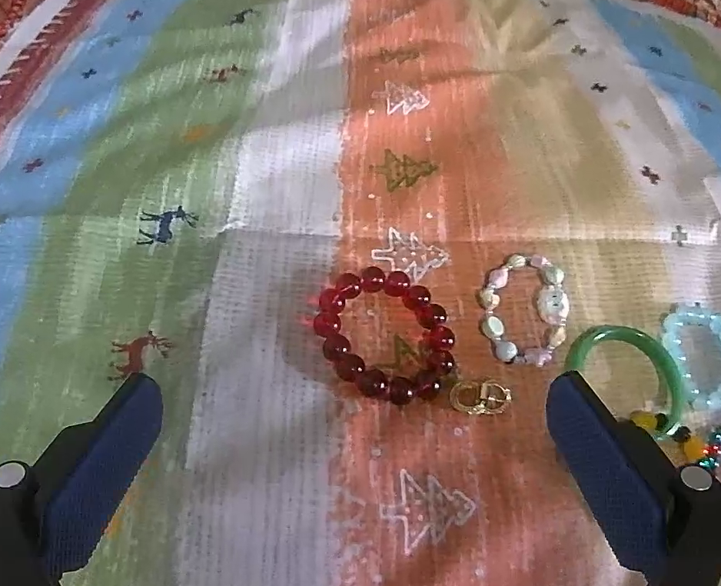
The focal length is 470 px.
(1) I'd like the distance from the camera to the point at [188, 517].
A. 181 millimetres
B. 92 millimetres
Solution: A. 181 millimetres
(2) quick q: the point at [623, 494] under 30 millimetres from the cam?
A. No
B. Yes
Solution: A. No
(3) Find the depth of the point at [440, 385].
A. 152 millimetres
B. 222 millimetres
Solution: B. 222 millimetres
(4) Depth estimate for the point at [596, 378], please.
A. 416 millimetres
B. 228 millimetres
Solution: B. 228 millimetres
(5) Can you tell how far the point at [44, 393] is from the camera?
A. 203 millimetres
B. 104 millimetres
Solution: A. 203 millimetres
(6) Tell me the distance between the point at [440, 385] and the point at [188, 517].
A. 222 millimetres
B. 131 millimetres
Solution: B. 131 millimetres
(7) Along the viewing direction, how far away is the point at [241, 418]?
A. 295 millimetres
B. 208 millimetres
C. 147 millimetres
D. 104 millimetres
Solution: B. 208 millimetres
(8) From this vantage point, how far off is the point at [7, 390]?
A. 201 millimetres
B. 134 millimetres
Solution: A. 201 millimetres
